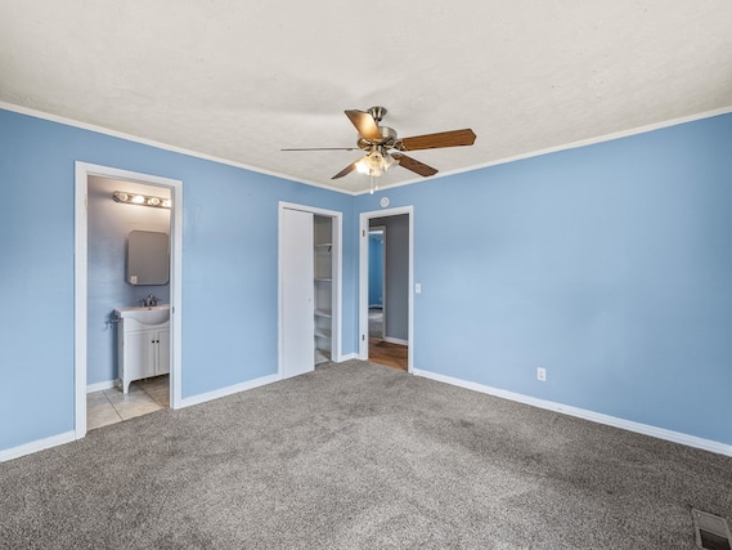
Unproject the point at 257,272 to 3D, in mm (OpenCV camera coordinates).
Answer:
(-1230, -30, 3785)

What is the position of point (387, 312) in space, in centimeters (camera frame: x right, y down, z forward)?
(40, 70, 633)

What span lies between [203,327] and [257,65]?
2.47m

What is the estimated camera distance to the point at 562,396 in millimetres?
3164

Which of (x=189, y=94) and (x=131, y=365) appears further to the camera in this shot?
(x=131, y=365)

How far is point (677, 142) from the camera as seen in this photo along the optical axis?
264 centimetres

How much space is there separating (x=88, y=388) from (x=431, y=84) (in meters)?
4.38

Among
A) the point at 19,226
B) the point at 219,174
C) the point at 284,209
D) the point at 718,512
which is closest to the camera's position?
the point at 718,512

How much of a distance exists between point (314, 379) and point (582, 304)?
9.50 feet

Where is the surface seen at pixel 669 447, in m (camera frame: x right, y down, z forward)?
(2.23, 1.27, 2.56)

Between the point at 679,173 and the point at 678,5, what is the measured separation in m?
1.57

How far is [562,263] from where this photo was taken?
3.17 m

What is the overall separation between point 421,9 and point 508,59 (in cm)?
66

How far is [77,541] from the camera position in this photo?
5.20ft

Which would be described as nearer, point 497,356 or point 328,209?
point 497,356

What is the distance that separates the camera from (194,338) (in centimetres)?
327

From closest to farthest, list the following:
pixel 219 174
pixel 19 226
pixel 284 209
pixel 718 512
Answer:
1. pixel 718 512
2. pixel 19 226
3. pixel 219 174
4. pixel 284 209

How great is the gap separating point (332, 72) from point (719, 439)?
364 cm

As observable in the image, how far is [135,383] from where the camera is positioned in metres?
3.85

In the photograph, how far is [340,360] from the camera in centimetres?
477

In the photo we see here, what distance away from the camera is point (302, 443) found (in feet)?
8.40

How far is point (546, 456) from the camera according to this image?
95.6 inches
